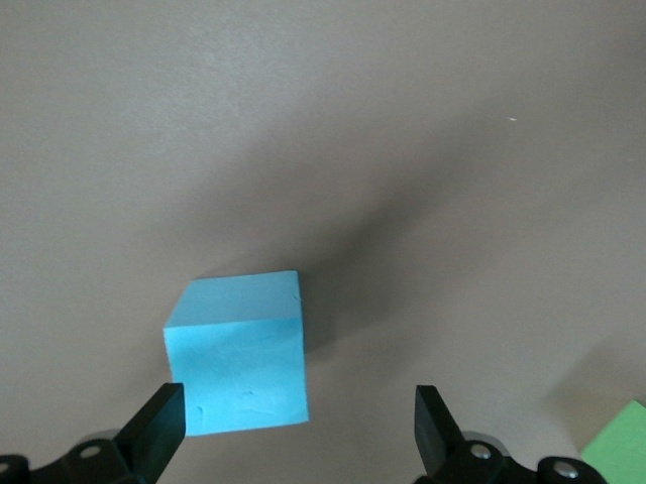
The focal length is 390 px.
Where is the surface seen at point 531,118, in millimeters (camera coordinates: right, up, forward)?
(117, 73, 222)

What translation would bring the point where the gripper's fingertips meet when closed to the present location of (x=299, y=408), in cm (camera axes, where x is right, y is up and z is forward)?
(-0.3, -1.6, 2.4)

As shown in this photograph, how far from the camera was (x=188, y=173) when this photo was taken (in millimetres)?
209

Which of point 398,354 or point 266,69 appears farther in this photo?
point 398,354

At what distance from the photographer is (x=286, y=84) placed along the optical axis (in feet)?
0.663

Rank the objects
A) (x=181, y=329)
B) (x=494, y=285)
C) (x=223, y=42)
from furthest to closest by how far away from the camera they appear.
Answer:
(x=494, y=285) > (x=223, y=42) > (x=181, y=329)

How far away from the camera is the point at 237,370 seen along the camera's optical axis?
0.179 m

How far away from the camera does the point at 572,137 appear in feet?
0.750

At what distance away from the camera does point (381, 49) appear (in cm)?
20.3

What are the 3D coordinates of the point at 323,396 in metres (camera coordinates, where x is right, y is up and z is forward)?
(-0.002, -0.100, 0.259)

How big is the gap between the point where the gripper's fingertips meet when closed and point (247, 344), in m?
0.033

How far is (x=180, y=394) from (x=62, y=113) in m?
0.152

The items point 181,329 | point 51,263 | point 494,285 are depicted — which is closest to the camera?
point 181,329

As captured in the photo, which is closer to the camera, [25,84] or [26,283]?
[25,84]

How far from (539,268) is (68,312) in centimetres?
28.8

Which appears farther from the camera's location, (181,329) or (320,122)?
(320,122)

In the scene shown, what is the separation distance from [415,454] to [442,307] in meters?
0.117

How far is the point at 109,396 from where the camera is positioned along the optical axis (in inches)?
9.47

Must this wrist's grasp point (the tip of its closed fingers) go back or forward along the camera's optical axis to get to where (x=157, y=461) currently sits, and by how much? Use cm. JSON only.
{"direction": "back", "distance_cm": 3.8}

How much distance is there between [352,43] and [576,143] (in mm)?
145

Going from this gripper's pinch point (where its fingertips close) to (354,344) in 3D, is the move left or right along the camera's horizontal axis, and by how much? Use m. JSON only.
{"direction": "right", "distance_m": 0.029}

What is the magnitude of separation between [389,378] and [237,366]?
0.122 m

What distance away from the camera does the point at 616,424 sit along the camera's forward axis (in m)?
0.293

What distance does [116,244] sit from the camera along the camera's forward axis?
0.215 m

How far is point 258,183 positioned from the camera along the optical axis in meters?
0.215

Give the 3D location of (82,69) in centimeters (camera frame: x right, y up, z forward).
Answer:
(-11.9, 8.7, 18.9)

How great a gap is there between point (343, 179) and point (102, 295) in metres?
0.153
